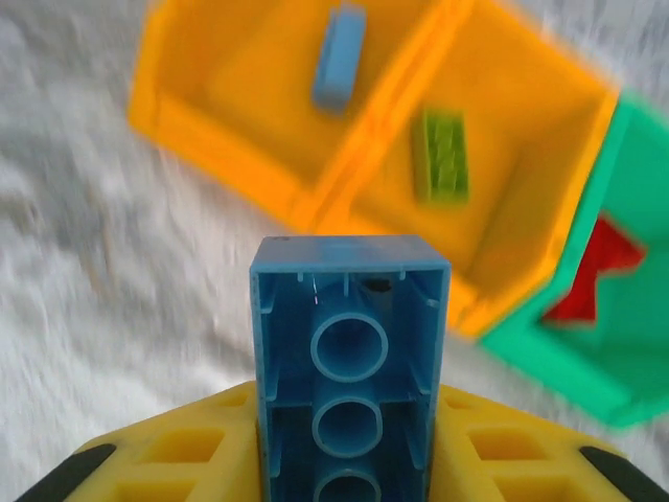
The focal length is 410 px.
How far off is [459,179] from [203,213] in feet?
0.565

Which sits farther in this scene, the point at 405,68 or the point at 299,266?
the point at 405,68

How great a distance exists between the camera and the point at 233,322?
25.1 centimetres

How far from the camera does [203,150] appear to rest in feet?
0.748

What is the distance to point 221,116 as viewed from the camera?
26.9cm

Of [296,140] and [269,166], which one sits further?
[296,140]

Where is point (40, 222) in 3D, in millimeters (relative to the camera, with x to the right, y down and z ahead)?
(-174, -17, 235)

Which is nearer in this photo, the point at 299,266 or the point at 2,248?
the point at 299,266

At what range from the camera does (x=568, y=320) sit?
0.279 metres

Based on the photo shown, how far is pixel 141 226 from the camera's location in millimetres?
248

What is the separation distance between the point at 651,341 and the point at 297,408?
0.948 ft

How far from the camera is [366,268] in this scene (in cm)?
7.0

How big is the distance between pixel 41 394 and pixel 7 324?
0.043 meters

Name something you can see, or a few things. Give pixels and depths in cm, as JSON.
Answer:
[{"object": "lime green brick", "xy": [439, 154], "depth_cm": 28.0}, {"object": "green bin", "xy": [627, 345], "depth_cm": 28.6}, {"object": "blue lego", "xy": [351, 355], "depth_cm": 8.3}, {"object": "blue brick", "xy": [339, 59], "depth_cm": 26.4}]

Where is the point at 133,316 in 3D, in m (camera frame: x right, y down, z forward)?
(-0.120, 0.038, 0.238)

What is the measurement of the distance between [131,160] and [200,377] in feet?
0.458

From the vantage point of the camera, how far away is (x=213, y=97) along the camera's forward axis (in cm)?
27.0

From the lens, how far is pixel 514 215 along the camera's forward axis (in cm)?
27.4
